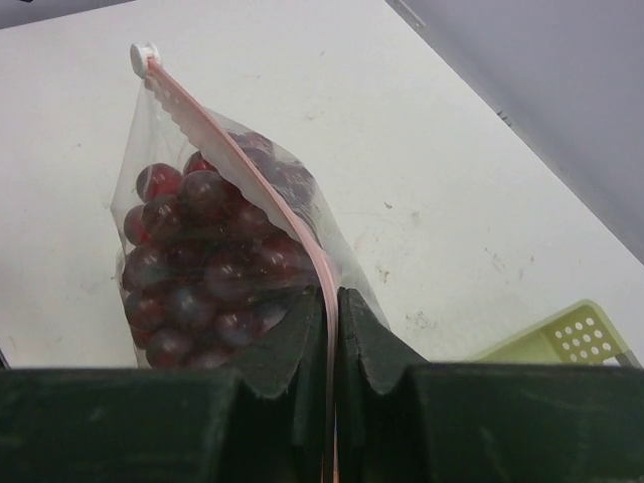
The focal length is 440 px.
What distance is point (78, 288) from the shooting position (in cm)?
42.7

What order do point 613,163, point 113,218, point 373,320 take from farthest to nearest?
point 613,163 > point 113,218 > point 373,320

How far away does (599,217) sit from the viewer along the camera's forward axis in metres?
0.640

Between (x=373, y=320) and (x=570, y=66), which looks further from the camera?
(x=570, y=66)

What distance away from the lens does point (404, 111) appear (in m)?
0.641

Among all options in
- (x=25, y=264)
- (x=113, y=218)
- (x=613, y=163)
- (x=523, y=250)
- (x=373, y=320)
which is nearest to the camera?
(x=373, y=320)

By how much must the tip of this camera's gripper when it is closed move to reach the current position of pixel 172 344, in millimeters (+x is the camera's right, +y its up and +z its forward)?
(-62, -23, 27)

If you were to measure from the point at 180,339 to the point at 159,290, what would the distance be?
0.022 meters

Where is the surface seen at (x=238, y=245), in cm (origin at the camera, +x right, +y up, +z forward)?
(-3.2, -0.1, 17.4)

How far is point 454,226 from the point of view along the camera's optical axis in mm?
565

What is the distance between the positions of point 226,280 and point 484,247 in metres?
0.460

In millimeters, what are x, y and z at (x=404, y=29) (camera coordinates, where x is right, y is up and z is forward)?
(140, 360, 733)

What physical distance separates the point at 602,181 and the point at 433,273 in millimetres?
347

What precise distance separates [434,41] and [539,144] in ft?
0.833

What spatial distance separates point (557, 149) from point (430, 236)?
1.003 feet

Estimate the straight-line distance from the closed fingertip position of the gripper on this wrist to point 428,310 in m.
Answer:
0.375

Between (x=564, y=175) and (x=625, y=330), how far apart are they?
25.0 cm

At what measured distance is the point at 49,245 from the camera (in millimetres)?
439

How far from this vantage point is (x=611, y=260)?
601 mm

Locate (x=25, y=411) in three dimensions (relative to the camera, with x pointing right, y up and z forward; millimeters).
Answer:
(-21, -12, 32)

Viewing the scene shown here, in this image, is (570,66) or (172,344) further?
(570,66)

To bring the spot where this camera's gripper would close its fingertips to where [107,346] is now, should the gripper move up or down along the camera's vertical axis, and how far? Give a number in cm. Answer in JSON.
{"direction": "down", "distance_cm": 7.9}

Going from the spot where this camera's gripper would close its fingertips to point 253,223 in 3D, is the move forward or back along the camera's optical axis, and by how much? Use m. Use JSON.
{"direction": "forward", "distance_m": 0.022}

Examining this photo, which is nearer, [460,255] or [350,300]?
[350,300]

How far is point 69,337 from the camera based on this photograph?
405 mm

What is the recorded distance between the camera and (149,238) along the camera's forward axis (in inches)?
7.19

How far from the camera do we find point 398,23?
28.98 inches
